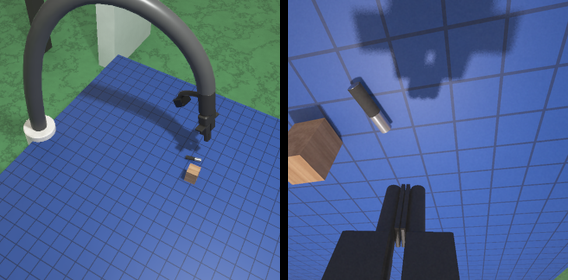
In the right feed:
**Point x=325, y=84 nearer to the lens than point x=307, y=278? Answer in JSON.**
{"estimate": true}

**Looking at this photo, what's the depth of the battery seen at x=369, y=106 in inches? Answer in JSON.**
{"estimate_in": 6}

**How far off is point x=511, y=59 from whoever took this picture in inches? Answer in JSON.**
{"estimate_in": 5}

